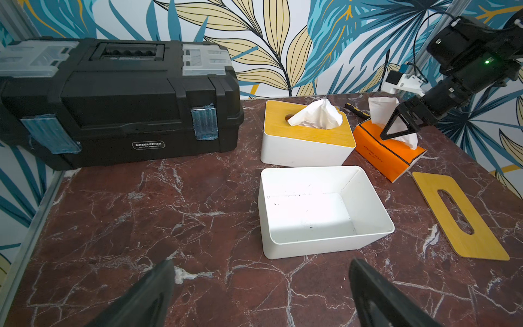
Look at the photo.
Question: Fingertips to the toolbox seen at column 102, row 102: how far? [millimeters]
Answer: Close to 365 mm.

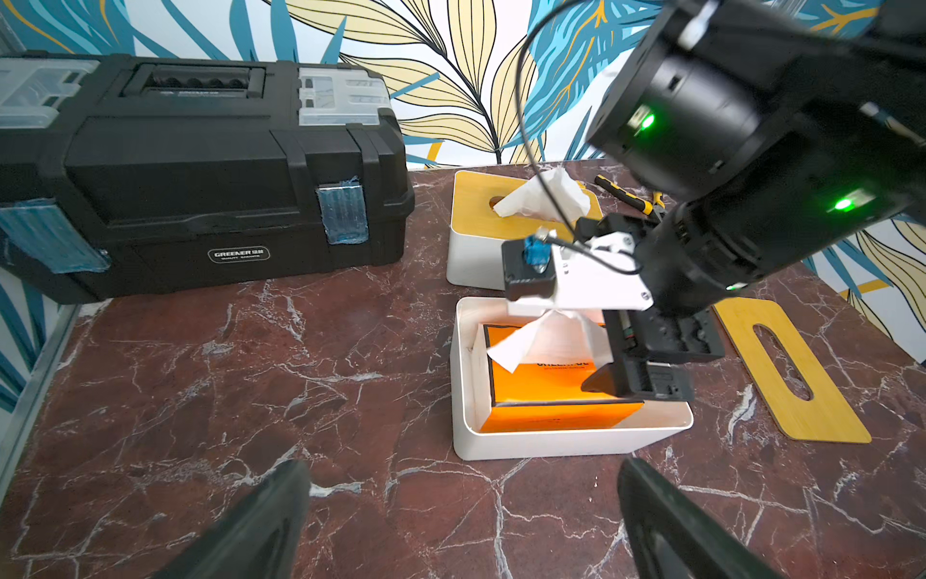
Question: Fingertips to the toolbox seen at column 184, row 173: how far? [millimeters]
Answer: Close to 354 mm.

